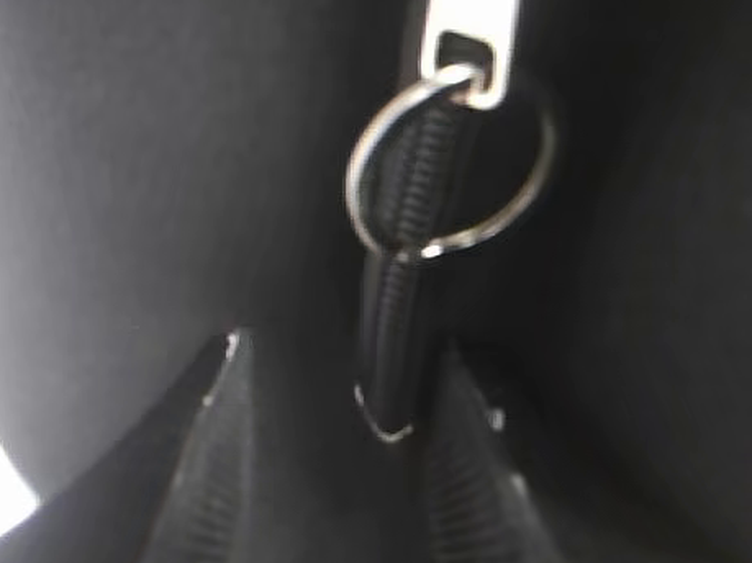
1. What vertical jog, in the tool frame, puts the fingertips in line with the silver zipper at x=449, y=139?
1.7 inches up
2. Where does the silver zipper at x=449, y=139 sit, left or right, with respect to the gripper?
right
